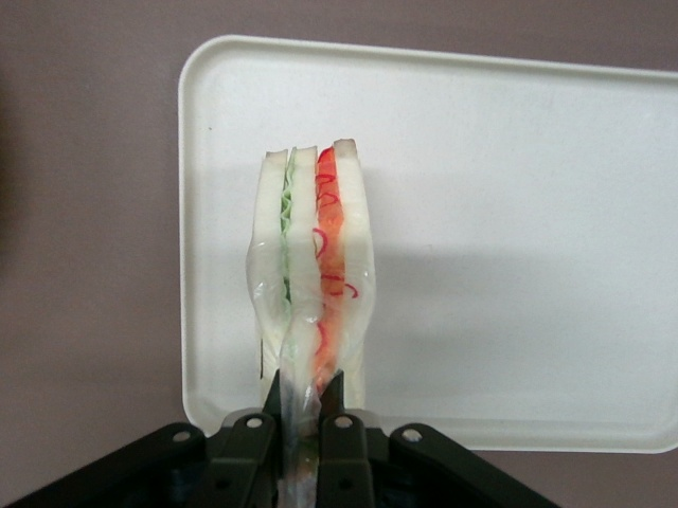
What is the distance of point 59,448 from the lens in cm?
29.7

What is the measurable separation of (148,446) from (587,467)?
34.2cm

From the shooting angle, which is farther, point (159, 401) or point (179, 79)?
point (159, 401)

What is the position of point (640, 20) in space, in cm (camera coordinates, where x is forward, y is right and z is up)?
(25.4, 18.5, 14.8)

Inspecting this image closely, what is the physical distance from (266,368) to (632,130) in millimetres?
277

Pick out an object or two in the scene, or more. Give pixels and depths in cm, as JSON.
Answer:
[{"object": "tray", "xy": [509, 242], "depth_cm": 28.0}]

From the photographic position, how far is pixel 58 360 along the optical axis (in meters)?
0.284

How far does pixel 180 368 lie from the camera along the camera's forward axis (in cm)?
28.9

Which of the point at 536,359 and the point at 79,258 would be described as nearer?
the point at 79,258

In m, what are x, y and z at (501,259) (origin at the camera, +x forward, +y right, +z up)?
(0.282, 0.110, 0.000)

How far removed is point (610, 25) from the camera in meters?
0.254

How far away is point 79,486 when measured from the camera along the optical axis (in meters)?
0.091

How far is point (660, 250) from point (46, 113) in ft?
1.363

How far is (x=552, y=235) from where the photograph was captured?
0.280 m

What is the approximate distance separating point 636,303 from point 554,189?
10.6 centimetres

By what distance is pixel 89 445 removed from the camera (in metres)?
0.298

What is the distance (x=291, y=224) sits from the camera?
0.169 metres
